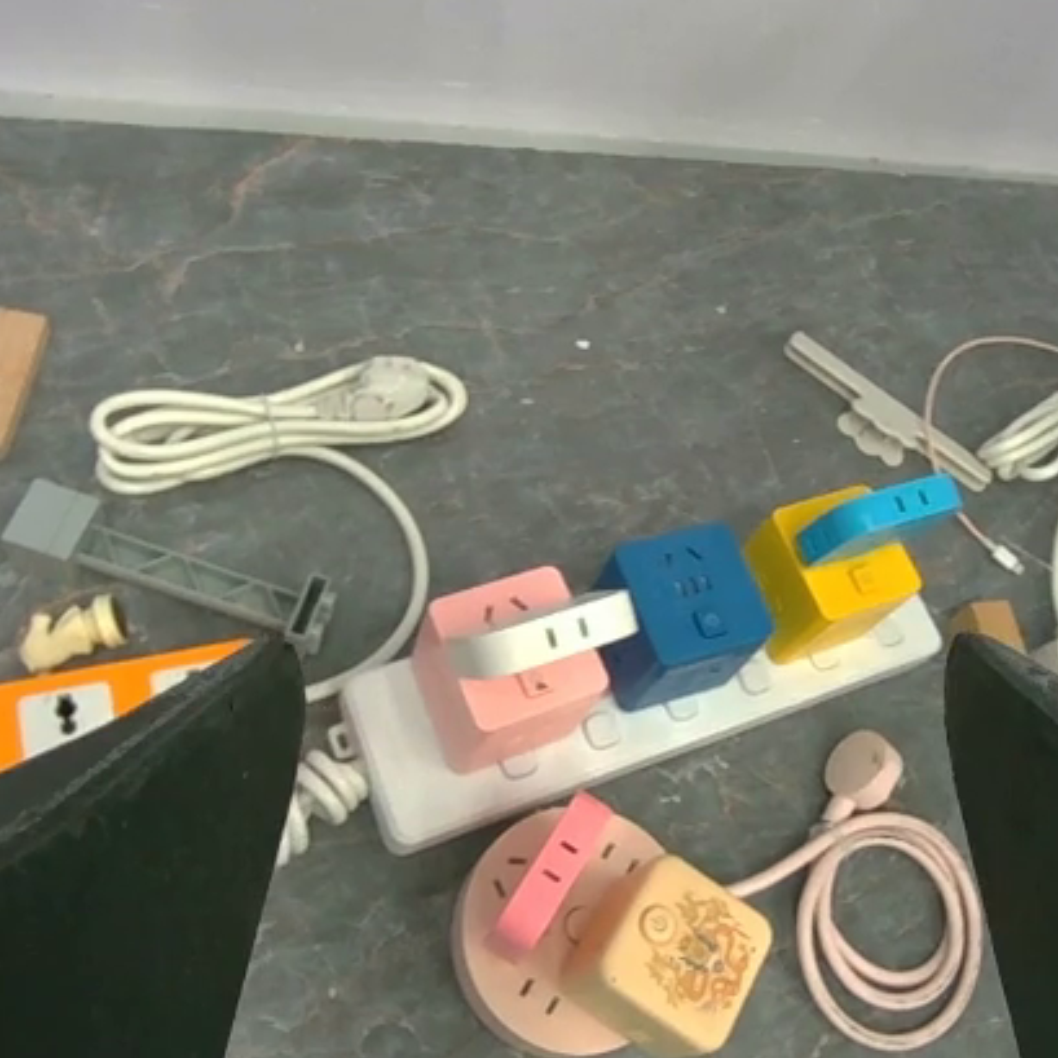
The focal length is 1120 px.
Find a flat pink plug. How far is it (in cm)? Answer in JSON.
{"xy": [549, 870], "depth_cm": 41.8}
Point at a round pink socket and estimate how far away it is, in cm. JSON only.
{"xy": [503, 981], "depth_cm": 44.9}
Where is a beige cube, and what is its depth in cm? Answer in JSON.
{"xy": [671, 955], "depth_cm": 41.6}
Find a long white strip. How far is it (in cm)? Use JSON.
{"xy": [394, 792], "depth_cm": 46.8}
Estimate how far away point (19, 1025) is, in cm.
8.0
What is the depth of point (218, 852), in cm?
11.8
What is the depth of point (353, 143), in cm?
66.3
